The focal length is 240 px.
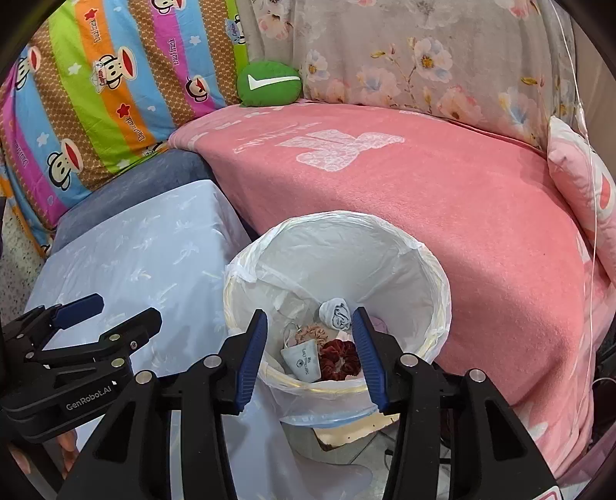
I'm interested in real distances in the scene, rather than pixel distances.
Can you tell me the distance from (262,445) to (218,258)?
248mm

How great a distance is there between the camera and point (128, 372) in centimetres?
7.6

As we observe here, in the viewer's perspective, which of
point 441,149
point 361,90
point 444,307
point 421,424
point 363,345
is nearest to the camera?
point 421,424

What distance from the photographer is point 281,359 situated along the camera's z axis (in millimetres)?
367

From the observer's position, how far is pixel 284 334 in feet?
1.33

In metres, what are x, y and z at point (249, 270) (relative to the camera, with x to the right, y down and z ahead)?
(-0.073, 0.015, 0.285)

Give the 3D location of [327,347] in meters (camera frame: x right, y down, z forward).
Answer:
(0.029, 0.141, 0.361)

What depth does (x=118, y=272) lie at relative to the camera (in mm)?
319

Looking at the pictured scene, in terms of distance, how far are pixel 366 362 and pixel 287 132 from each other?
0.65 metres

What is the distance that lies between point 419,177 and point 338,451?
0.87 meters

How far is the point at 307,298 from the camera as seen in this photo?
16.68 inches

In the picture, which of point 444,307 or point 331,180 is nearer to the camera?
point 444,307

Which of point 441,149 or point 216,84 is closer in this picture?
point 441,149

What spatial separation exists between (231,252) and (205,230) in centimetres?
6.6

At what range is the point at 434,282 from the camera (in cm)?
24.0

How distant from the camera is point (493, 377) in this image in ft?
0.79

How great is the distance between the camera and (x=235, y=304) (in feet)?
0.82
